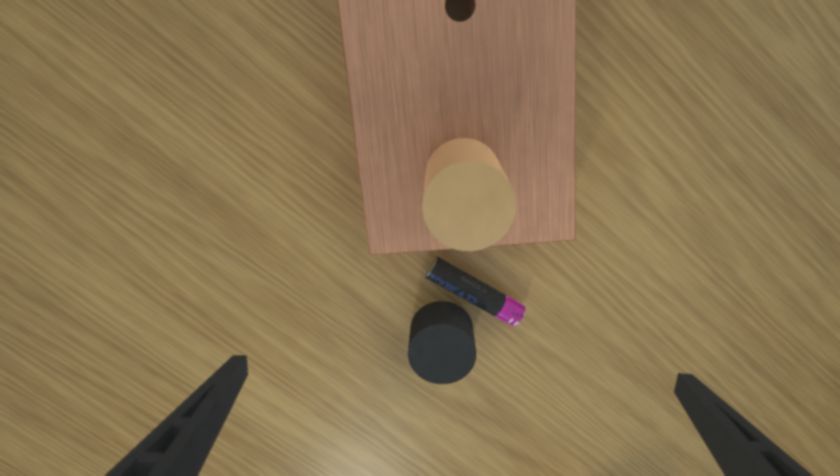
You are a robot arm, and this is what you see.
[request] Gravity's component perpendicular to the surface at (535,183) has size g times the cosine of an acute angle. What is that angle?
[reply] approx. 0°
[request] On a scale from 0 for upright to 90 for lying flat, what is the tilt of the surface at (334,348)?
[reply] approx. 90°
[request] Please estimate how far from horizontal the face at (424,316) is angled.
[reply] approx. 90°
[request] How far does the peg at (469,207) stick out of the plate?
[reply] approx. 4 cm
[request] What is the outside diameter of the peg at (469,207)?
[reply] approx. 3 cm
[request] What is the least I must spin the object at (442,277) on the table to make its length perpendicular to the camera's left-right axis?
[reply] approx. 64°
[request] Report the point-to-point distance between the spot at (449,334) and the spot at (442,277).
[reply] approx. 2 cm
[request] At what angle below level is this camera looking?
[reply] approx. 71°
